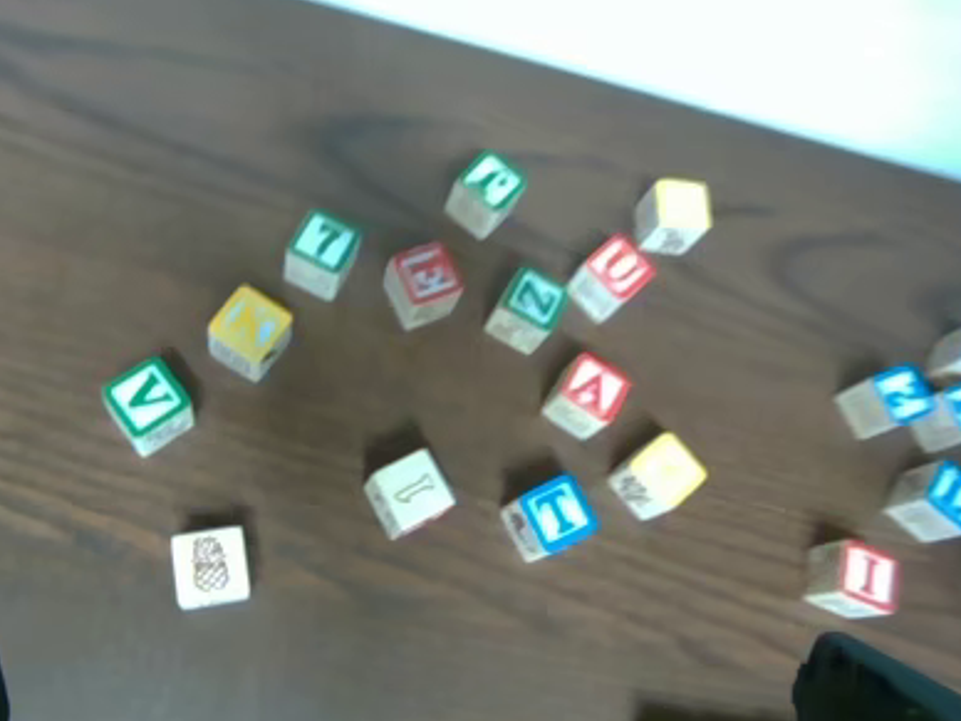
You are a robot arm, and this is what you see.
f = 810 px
The arm's lateral step to align the jaws with the yellow-topped cube at (248,330) is 7.0 cm to the left.
The forward offset of the plain-topped cube at (407,491) from the gripper's fingertips along the tool axis is 24.7 cm.
Along the gripper's pointing direction, the yellow-topped cube at (248,330) lies ahead of the fingertips by 29.1 cm.
Centering the tool tip on the plain-topped cube at (407,491) calls for a sideways translation of 0.6 cm to the right.
